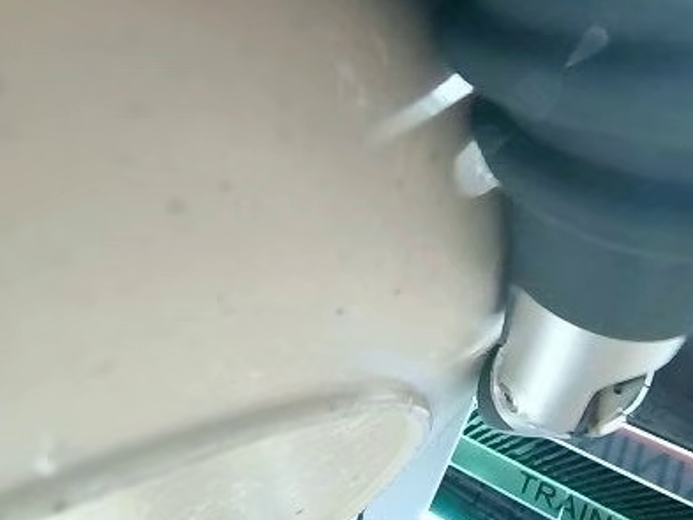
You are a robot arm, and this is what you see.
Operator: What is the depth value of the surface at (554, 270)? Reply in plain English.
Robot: The depth at the surface at (554, 270) is 9.1 centimetres.
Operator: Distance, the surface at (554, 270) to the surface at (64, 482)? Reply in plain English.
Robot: The surface at (554, 270) and the surface at (64, 482) are 7.6 centimetres apart.
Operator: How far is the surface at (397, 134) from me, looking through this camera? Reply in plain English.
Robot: The z-distance from the camera to the surface at (397, 134) is 6.8 centimetres.
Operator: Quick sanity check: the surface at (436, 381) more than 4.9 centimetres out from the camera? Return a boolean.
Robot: true
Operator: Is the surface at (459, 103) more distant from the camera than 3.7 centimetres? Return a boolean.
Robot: true
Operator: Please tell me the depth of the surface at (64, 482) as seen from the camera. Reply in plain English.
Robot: The distance from the camera to the surface at (64, 482) is 6.3 centimetres.
